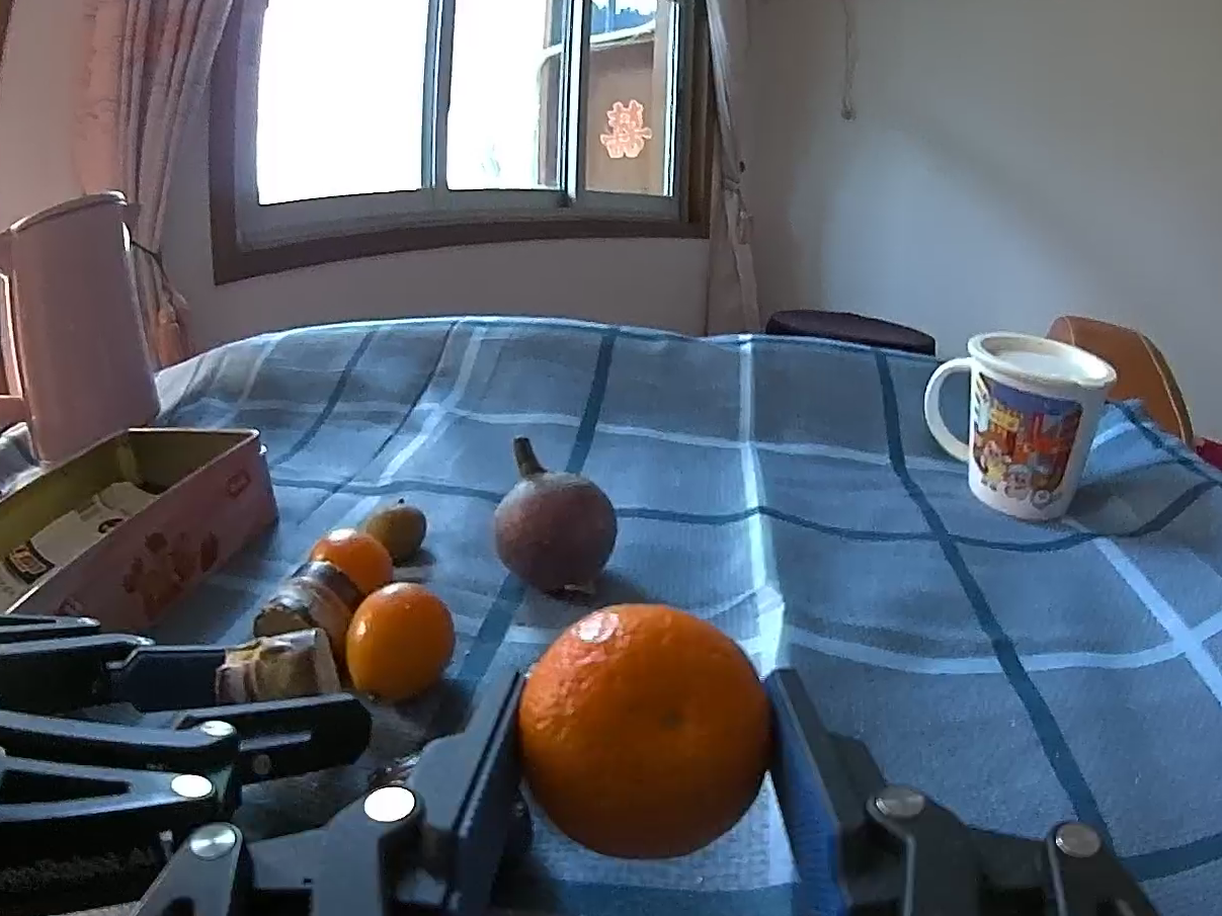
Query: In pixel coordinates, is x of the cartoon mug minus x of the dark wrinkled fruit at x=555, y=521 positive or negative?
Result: positive
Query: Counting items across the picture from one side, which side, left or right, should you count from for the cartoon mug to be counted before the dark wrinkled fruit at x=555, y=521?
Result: right
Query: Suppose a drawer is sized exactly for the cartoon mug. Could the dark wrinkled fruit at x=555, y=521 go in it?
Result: yes
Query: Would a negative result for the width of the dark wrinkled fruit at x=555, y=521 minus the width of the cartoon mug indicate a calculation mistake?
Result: no
